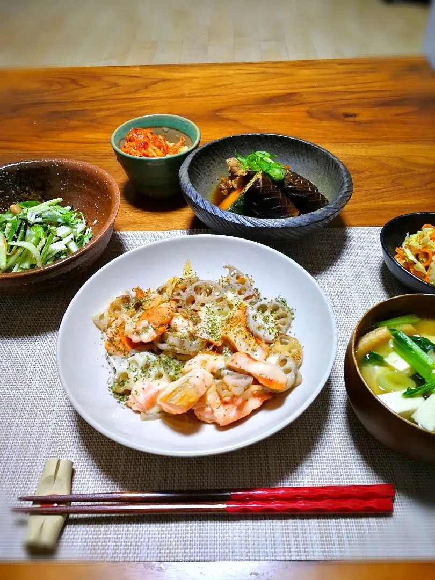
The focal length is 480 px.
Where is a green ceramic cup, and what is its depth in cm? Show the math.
Position in the image: (161, 166)
Edges: (140, 192), (173, 115)
Size in pixels = sqrt((173 - 140)^2 + (192 - 115)^2) = 84 px
Real size ≈ 8.1 cm
Depth = focal length * real size / size in pixels = 480 * 8.1 / 84 = 46.3 cm
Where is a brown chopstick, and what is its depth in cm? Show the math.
Position in the image: (224, 506)
Edges: (12, 509), (392, 506)
Size in pixels = sqrt((392 - 12)^2 + (509 - 506)^2) = 380 px
Real size ≈ 21.7 cm
Depth = focal length * real size / size in pixels = 480 * 21.7 / 380 = 27.4 cm
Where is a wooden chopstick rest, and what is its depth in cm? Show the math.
Position in the image: (49, 523)
Edges: (37, 551), (60, 459)
Size in pixels = sqrt((60 - 37)^2 + (551 - 459)^2) = 95 px
Real size ≈ 5.3 cm
Depth = focal length * real size / size in pixels = 480 * 5.3 / 95 = 26.8 cm
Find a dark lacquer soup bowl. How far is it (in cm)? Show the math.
Position in the image: (287, 154)
Edges: (181, 182), (352, 187)
Size in pixels = sqrt((352 - 181)^2 + (187 - 182)^2) = 171 px
Real size ≈ 15.8 cm
Depth = focal length * real size / size in pixels = 480 * 15.8 / 171 = 44.4 cm
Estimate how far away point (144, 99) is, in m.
0.64
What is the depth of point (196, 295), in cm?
36.2
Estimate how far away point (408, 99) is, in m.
0.61
